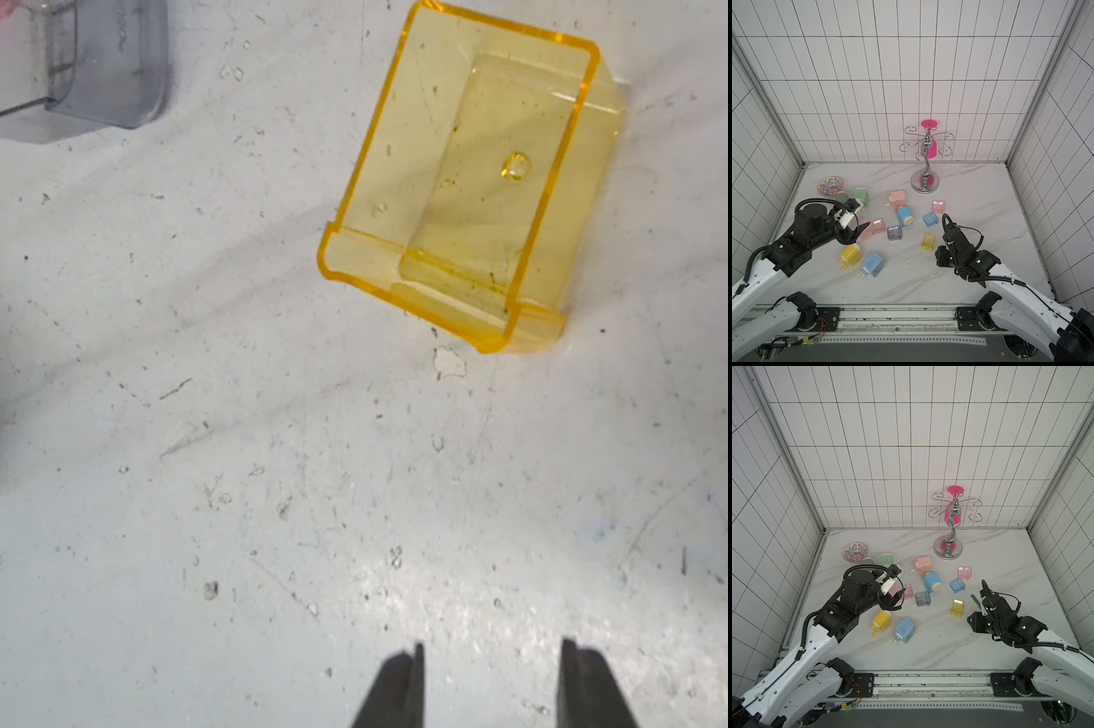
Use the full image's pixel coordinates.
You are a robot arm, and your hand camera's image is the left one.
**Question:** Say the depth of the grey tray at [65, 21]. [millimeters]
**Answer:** Approximately 212mm.

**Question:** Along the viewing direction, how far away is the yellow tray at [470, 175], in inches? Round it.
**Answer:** Around 7in.

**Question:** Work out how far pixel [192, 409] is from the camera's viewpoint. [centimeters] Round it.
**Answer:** Approximately 22cm.

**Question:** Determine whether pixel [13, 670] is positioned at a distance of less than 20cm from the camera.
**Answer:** nope

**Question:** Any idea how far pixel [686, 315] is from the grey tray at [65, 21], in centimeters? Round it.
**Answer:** Approximately 19cm.

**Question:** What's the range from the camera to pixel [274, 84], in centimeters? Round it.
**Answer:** The camera is 20cm from pixel [274, 84].

